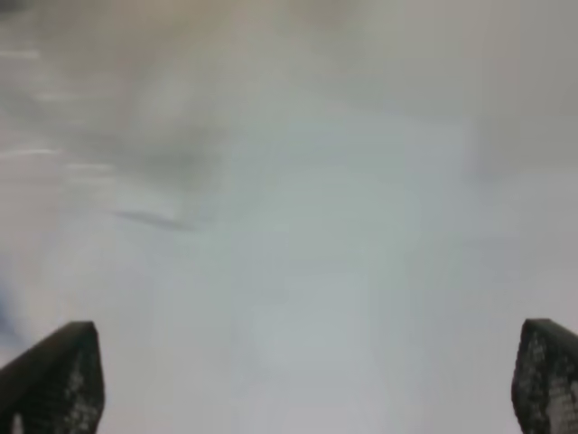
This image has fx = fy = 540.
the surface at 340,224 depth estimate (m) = 0.204
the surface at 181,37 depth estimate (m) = 0.219
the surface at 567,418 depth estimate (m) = 0.099
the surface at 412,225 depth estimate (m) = 0.194
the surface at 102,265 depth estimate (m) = 0.259
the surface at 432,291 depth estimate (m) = 0.196
